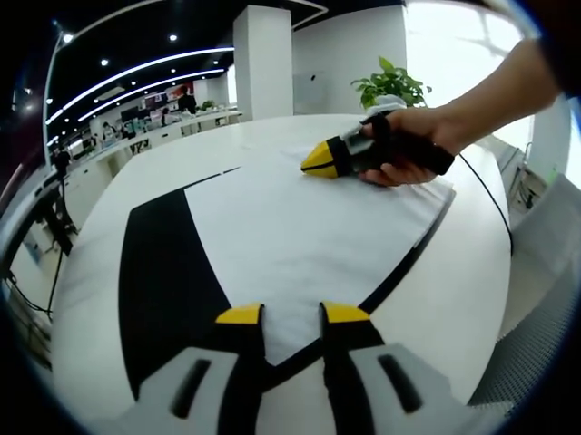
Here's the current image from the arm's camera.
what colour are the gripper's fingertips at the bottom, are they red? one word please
yellow
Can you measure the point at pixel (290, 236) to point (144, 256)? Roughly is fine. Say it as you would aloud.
Seventeen centimetres
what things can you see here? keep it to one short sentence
a white table with white and black cloth on it, a hand holding a yellow-tipped tool, a plant, a pillar and an office behind.
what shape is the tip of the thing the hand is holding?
tapered, like a cone
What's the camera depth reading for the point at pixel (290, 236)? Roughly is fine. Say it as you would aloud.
Eighteen centimetres
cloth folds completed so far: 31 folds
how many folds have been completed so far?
31 folds
